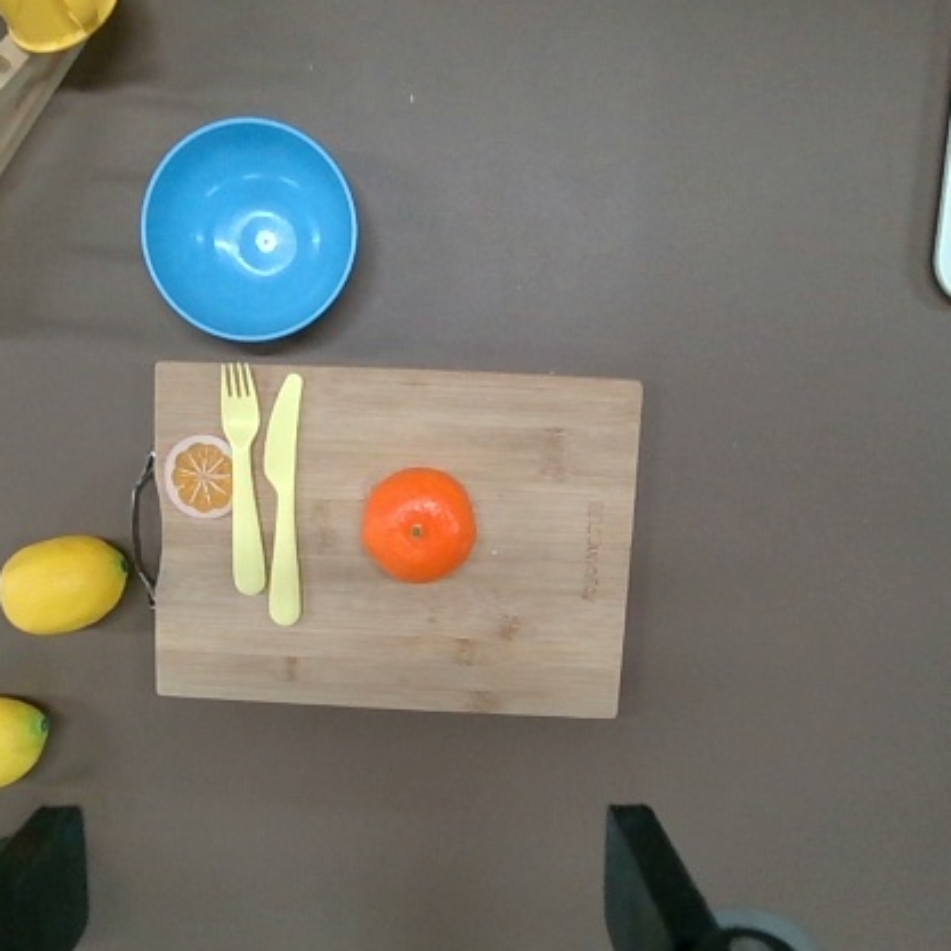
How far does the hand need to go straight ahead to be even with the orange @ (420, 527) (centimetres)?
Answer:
Around 38.8 cm to go.
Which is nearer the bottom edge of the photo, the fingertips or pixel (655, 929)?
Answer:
Pixel (655, 929) is nearer the bottom of the photo than the fingertips.
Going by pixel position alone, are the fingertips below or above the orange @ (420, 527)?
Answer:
In the picture, the fingertips are below the orange @ (420, 527).
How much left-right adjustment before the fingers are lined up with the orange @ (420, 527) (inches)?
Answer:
Roughly 0.8 in to the right for the orange @ (420, 527).
